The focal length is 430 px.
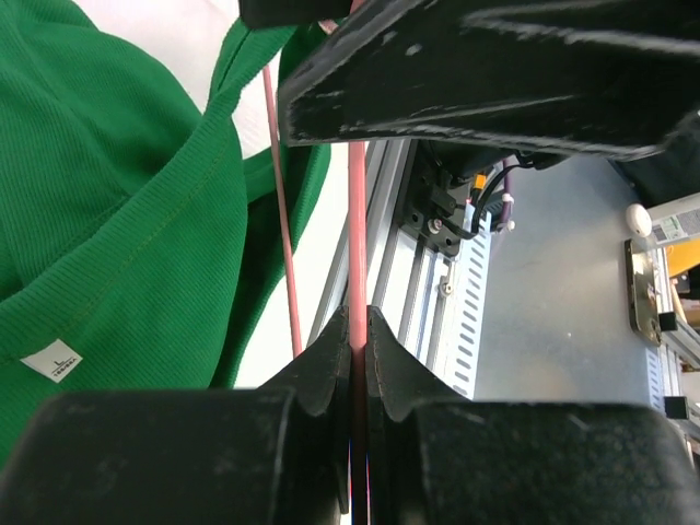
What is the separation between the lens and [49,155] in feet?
0.560

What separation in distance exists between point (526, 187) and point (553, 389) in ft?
0.741

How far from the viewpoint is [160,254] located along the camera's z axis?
167 millimetres

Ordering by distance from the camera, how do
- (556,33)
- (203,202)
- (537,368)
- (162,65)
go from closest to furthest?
(556,33), (203,202), (162,65), (537,368)

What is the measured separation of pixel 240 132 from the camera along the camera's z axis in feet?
0.908

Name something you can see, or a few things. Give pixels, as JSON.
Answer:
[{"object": "hanger", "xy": [357, 219]}]

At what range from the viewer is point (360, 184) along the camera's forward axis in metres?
0.106

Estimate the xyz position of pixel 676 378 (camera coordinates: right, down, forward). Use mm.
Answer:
(476, 172, 626)

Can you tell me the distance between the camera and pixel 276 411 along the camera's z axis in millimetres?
33

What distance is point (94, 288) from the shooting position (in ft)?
0.463

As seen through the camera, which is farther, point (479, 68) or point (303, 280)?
point (303, 280)

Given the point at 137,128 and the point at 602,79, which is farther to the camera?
the point at 137,128

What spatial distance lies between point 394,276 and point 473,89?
0.833 feet

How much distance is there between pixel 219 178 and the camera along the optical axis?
176 millimetres

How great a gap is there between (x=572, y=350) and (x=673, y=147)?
1.295 ft

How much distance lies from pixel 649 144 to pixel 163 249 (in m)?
0.159

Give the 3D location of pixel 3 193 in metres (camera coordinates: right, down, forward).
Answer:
(-0.135, -0.027, 0.162)

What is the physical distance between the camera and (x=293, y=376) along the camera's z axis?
3.41 inches
